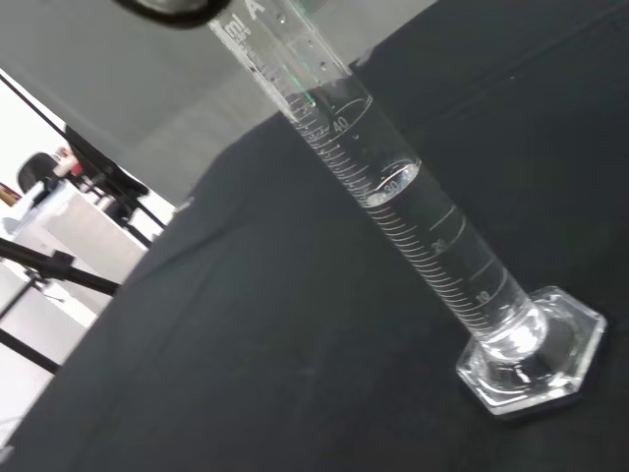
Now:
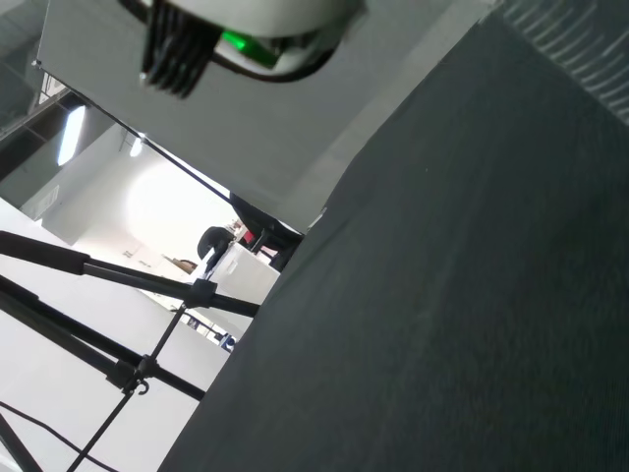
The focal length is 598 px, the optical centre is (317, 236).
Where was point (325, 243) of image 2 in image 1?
[198, 246]
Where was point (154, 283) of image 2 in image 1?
[9, 250]
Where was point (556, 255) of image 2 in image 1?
[407, 363]
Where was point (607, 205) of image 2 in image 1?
[442, 337]
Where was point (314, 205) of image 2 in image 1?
[163, 161]
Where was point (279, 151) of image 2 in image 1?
[134, 101]
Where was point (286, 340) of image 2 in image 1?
[160, 342]
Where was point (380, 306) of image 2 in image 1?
[264, 346]
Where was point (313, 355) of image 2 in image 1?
[194, 371]
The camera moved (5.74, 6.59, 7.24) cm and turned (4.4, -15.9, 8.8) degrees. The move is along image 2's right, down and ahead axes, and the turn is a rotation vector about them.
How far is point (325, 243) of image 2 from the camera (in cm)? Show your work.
In image 1: (198, 246)
Lens distortion: small
Corrected for the turn = (198, 246) rotated by (-4.4, 15.9, -8.8) degrees = (371, 297)
Disparity in y = 297 - 243 = 54 px
Pixels from centre = 297 - 236 = 61 px
Depth = (focal length · move down - pixels from centre · move ahead) / disparity = (598 · 6.59 - 61 · 7.24) / 54 = (3940.82 - 441.64) / 54 = 3499.18 / 54 = 64.8 cm
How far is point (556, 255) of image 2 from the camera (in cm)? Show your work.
In image 1: (407, 363)
Lens distortion: small
Corrected for the turn = (407, 363) rotated by (-4.4, 15.9, -8.8) degrees = (617, 395)
Disparity in y = 395 - 255 = 140 px
Pixels from centre = 395 - 236 = 159 px
Depth = (focal length · move down - pixels from centre · move ahead) / disparity = (598 · 6.59 - 159 · 7.24) / 140 = (3940.82 - 1151.16) / 140 = 2789.66 / 140 = 19.9 cm
